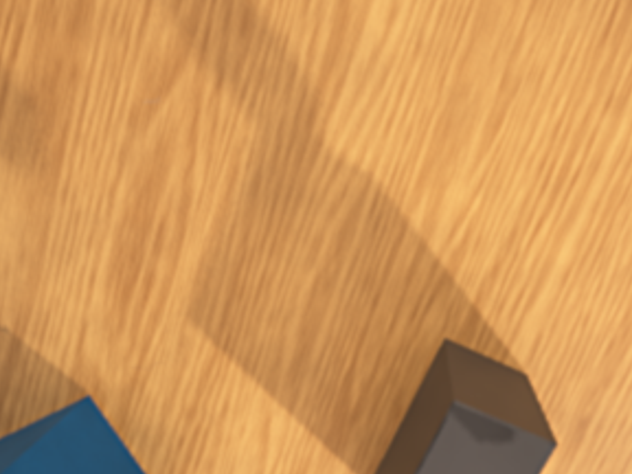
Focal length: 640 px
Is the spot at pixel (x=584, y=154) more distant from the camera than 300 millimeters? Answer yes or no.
no
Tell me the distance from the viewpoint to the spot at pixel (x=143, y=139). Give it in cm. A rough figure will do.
22 centimeters.
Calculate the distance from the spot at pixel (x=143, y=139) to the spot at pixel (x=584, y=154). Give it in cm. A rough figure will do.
~14 centimeters
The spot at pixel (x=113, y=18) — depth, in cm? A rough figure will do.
Looks like 21 centimeters.
